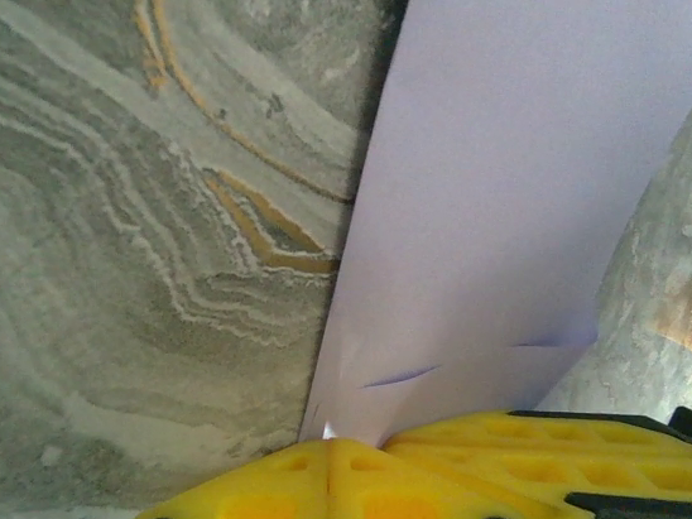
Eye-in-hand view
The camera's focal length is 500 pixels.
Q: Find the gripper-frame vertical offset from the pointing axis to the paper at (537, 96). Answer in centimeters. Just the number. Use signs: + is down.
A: -6.4
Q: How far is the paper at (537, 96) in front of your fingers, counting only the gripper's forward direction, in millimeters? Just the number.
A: 22
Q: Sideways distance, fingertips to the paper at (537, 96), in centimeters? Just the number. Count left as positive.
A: -3.6
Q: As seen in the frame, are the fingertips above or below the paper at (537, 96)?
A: below
